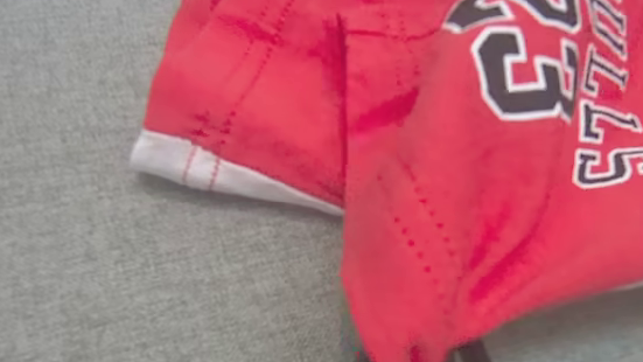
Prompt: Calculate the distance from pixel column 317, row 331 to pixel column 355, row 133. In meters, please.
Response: It's about 0.046 meters.

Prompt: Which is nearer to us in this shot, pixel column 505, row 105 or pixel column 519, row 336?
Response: Pixel column 505, row 105 is closer.

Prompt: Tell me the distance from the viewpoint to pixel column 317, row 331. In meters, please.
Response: Depth: 0.129 meters.

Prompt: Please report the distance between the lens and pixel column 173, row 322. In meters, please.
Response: The depth is 0.127 meters.

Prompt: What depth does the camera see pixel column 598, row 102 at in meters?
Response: I'd estimate 0.129 meters.

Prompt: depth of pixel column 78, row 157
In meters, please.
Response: I'd estimate 0.151 meters.

